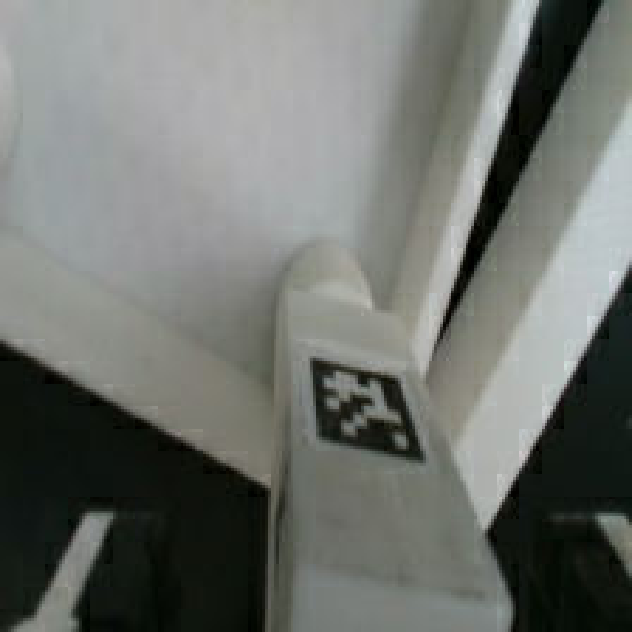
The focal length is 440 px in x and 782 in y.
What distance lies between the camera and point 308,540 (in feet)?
0.20

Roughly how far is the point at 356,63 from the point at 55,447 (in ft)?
0.41

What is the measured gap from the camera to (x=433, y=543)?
0.07m

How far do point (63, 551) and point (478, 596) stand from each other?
153mm

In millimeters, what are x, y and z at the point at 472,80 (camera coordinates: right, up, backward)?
(43, 37, -126)

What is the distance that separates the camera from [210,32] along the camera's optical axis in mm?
129

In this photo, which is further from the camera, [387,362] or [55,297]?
[55,297]

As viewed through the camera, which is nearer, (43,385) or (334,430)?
(334,430)

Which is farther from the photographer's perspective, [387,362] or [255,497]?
[255,497]

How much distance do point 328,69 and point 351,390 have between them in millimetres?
66

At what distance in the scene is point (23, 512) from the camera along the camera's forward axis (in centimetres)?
15.6

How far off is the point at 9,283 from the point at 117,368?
0.111 ft

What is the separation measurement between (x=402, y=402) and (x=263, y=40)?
7.5 centimetres

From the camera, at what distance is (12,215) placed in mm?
135

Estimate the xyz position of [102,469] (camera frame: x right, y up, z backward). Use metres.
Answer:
(-0.076, -0.031, -0.156)

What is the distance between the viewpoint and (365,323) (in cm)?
11.4

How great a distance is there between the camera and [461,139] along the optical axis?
12.5cm

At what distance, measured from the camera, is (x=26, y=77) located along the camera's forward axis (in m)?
0.13

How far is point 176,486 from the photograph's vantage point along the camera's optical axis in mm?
159

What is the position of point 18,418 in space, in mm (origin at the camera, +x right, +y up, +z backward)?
(-101, -20, -149)

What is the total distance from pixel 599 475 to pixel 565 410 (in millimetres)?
24

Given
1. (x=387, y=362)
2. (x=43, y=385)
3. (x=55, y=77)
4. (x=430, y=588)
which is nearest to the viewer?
(x=430, y=588)

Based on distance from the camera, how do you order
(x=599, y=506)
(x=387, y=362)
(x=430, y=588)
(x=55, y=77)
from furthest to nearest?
(x=599, y=506)
(x=55, y=77)
(x=387, y=362)
(x=430, y=588)
